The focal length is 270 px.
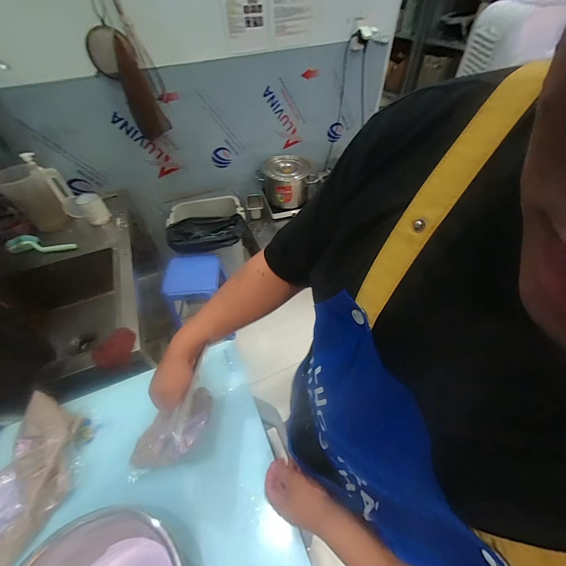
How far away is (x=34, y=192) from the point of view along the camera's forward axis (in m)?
1.121

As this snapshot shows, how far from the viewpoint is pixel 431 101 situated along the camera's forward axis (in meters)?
0.214

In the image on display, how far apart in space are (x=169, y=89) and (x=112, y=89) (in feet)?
0.789

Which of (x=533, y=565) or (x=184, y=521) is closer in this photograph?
(x=533, y=565)

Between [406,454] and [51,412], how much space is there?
0.708 meters

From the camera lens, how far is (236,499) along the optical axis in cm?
49.8

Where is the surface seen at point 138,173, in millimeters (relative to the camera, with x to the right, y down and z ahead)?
(-792, -602, 1468)

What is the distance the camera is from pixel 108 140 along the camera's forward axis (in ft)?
4.228

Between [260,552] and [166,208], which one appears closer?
[260,552]

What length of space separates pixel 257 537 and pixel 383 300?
1.637 feet

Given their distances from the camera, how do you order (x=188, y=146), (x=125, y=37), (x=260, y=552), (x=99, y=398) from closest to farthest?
(x=260, y=552) → (x=99, y=398) → (x=125, y=37) → (x=188, y=146)

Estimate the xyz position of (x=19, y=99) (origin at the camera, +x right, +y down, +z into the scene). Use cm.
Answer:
(-102.8, -71.7, 104.4)

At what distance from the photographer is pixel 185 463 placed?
1.764 ft

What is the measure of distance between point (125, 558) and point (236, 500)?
0.187m

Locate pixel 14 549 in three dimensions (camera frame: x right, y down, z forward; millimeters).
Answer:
(-450, 447, 450)

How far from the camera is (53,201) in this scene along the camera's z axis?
117.0 cm

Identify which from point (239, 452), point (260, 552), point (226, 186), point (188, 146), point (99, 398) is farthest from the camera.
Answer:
point (226, 186)

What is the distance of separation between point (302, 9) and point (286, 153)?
2.094 ft

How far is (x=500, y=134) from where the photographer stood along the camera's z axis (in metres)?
0.180

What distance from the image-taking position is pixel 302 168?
1552mm

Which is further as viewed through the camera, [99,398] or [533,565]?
[99,398]

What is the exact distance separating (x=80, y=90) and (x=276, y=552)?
64.23 inches

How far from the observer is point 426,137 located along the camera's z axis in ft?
0.694
